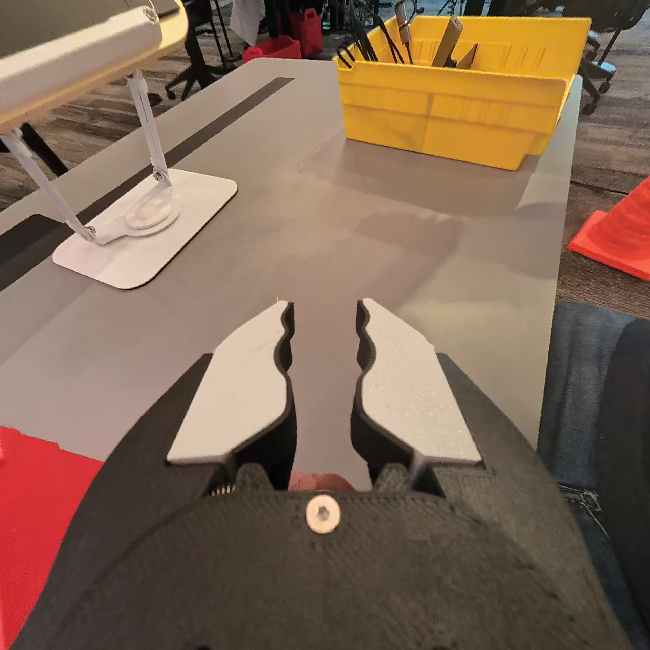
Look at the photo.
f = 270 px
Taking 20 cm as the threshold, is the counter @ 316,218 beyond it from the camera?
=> Yes
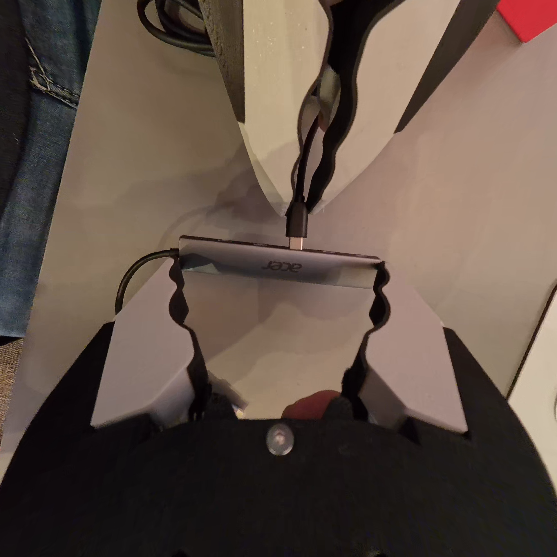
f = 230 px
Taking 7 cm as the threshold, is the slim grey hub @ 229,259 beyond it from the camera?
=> Yes
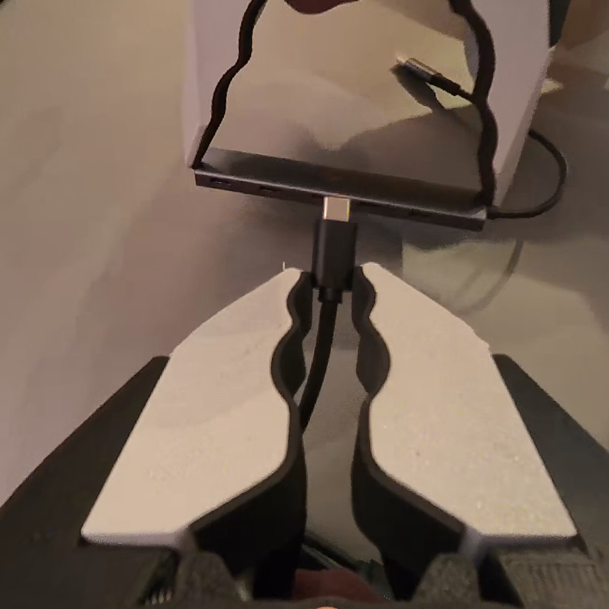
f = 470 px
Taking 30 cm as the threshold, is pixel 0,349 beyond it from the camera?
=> No
